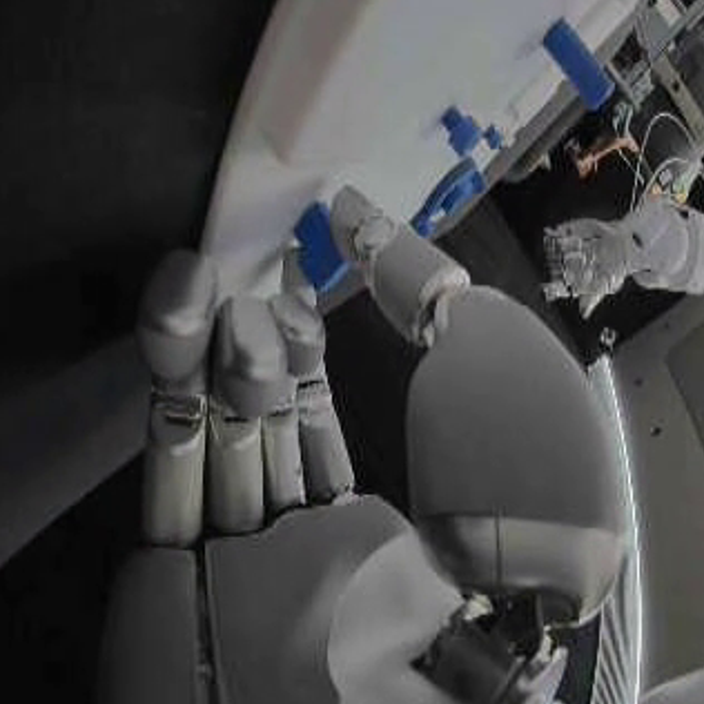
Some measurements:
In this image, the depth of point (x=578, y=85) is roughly 10.0 centimetres.
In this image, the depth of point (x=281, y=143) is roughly 6.0 centimetres.
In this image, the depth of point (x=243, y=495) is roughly 8.3 centimetres.
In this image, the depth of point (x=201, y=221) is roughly 8.3 centimetres.
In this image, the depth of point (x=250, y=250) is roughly 10.6 centimetres.
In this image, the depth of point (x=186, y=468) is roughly 7.4 centimetres.
